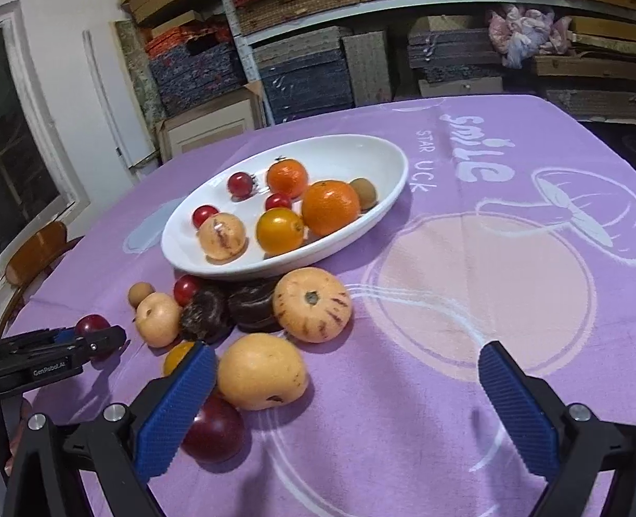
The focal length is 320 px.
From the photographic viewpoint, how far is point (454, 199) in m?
0.28

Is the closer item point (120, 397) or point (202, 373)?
point (202, 373)

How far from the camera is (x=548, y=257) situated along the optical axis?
189 mm

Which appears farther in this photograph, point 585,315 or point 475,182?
point 475,182

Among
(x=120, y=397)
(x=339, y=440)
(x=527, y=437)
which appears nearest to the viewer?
(x=527, y=437)

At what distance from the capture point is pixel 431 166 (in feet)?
1.10

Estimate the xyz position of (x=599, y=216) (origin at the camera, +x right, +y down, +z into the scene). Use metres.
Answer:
(0.248, -0.038, 0.200)

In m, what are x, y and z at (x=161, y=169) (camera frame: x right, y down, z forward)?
(-0.413, -0.229, 0.746)

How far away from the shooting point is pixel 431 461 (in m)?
0.12

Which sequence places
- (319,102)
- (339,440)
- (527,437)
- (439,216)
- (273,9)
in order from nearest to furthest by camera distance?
(527,437) → (339,440) → (439,216) → (273,9) → (319,102)

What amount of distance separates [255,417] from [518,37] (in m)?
1.34

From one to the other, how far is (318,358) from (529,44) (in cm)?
128.8

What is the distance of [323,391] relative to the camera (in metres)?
0.17

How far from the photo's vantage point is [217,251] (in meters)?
0.27

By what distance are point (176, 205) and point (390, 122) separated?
386 mm

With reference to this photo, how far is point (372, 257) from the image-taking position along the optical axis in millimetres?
246

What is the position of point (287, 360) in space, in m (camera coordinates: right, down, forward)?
(-0.015, 0.050, 0.152)

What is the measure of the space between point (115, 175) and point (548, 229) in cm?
171.1

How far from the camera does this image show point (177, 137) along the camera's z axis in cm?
146.3

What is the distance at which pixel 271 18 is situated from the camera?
1072mm

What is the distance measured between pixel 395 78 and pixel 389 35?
217mm

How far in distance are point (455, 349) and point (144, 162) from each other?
1.77 metres
